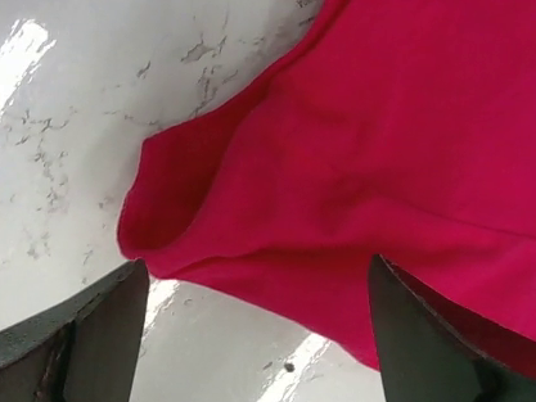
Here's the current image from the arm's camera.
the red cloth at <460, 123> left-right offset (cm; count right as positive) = +9.5
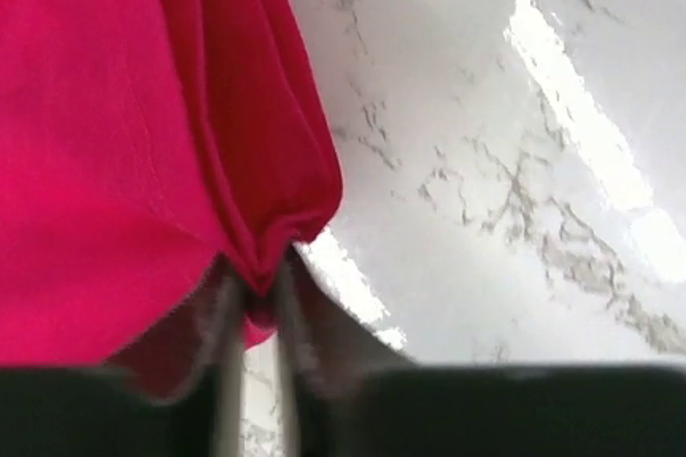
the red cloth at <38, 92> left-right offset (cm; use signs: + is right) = -7.9
